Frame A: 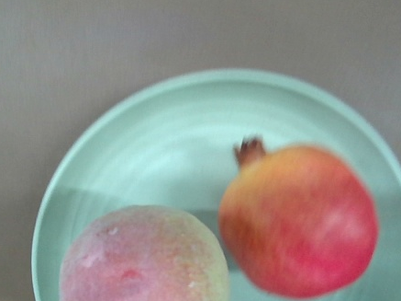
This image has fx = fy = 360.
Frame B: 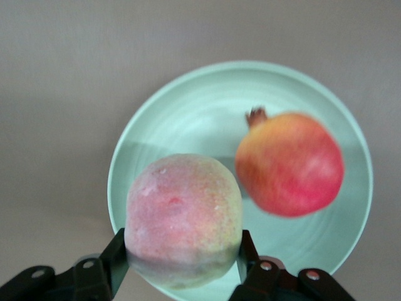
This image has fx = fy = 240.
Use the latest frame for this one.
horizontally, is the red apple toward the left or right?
Right.
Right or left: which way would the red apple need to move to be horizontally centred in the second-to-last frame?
Left.
